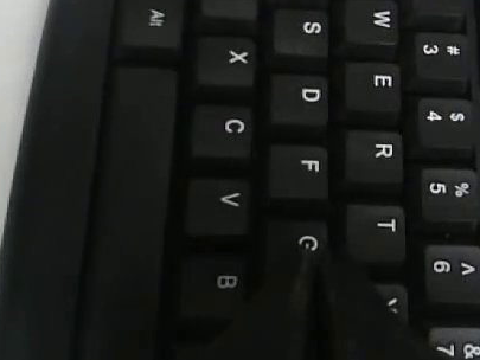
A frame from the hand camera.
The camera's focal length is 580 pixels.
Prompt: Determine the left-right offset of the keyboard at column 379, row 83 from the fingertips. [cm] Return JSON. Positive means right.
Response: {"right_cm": 1.8}

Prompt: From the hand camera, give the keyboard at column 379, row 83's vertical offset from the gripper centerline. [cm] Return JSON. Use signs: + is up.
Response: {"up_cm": 3.8}

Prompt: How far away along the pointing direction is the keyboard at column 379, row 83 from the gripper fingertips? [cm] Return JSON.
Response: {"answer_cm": 4.9}

